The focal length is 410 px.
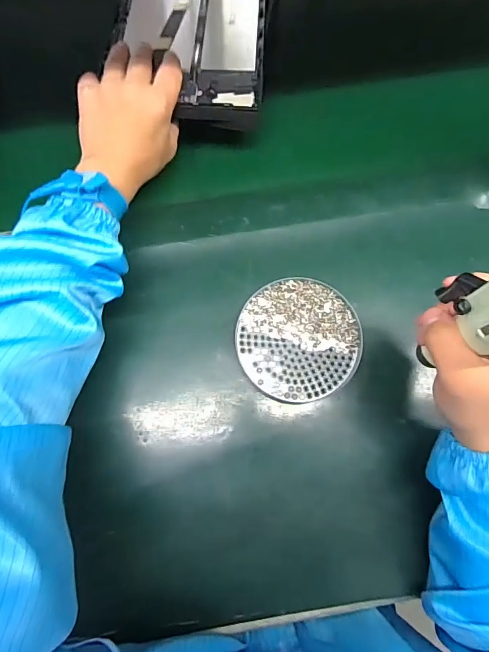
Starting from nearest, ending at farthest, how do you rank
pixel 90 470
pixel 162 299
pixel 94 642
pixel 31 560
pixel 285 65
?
pixel 31 560 → pixel 94 642 → pixel 90 470 → pixel 162 299 → pixel 285 65

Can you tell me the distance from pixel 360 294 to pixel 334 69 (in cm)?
95.6

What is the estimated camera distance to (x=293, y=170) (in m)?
0.426

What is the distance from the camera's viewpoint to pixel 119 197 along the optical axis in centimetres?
34.2

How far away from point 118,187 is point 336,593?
0.391 metres

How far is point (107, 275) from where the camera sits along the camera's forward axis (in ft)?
1.072

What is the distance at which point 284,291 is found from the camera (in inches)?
15.17

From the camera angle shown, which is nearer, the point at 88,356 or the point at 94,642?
the point at 94,642

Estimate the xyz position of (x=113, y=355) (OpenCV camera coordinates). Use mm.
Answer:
(-122, 27, 383)

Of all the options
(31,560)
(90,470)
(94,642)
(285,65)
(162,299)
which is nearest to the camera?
(31,560)

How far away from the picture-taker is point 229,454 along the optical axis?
1.227ft

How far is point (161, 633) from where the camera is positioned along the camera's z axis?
32.7 cm

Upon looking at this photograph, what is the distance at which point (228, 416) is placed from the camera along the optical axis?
0.379m

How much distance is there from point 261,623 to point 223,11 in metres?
0.830

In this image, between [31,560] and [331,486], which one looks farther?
[331,486]

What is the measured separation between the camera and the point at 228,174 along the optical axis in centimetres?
42.2

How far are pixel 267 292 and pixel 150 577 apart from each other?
0.860 ft

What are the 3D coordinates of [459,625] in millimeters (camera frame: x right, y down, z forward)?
(158, 220, 302)

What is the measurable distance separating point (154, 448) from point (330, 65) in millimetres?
1123

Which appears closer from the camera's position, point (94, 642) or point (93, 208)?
point (94, 642)

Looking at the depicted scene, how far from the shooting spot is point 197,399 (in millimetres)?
380

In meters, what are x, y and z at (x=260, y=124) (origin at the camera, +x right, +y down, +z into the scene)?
(0.017, -0.210, 0.429)

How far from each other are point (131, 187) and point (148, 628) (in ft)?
1.188
